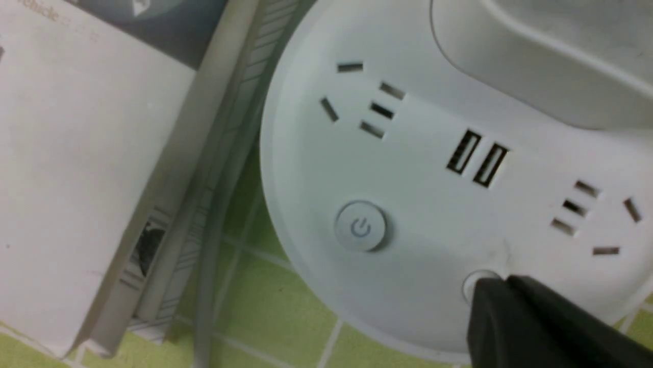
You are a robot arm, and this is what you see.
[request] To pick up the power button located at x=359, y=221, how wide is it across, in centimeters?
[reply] Roughly 1.6 cm
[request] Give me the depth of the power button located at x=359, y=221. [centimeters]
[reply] Roughly 14.7 cm
